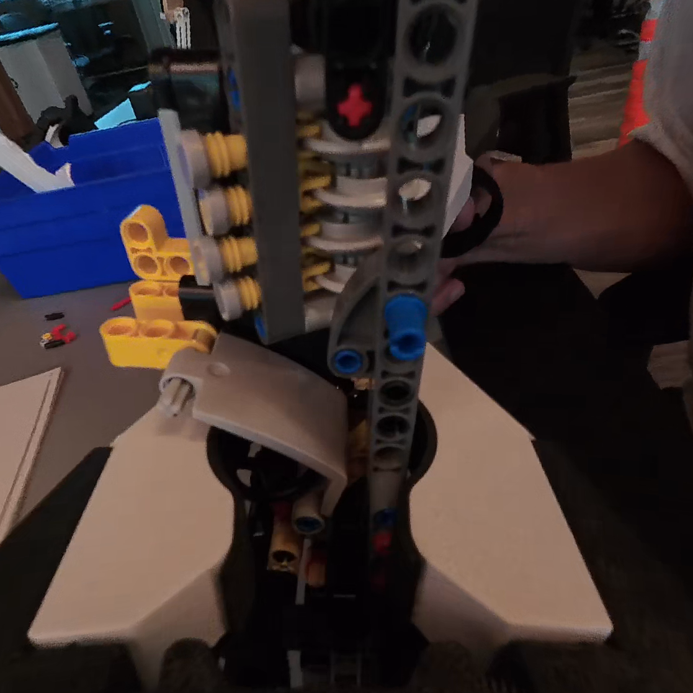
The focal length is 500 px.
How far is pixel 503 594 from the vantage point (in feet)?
0.214

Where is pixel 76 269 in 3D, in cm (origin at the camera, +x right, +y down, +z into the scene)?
(-27.1, -7.2, 49.3)

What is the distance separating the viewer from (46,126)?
73.3cm

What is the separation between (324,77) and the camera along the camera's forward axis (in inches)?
2.72

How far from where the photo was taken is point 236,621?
74 millimetres

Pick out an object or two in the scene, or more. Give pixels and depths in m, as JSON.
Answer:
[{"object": "blue bin", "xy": [80, 213], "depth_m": 0.451}, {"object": "tall lego build", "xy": [332, 200], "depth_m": 0.079}]

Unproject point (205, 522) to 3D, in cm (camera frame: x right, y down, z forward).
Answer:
(-2.2, 2.8, 7.4)

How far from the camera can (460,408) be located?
0.103 m

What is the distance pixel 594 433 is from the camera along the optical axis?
9.68 inches

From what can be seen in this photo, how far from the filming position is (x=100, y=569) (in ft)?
0.216

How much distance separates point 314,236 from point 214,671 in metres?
0.063

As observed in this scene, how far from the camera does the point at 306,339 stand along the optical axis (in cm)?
10.3
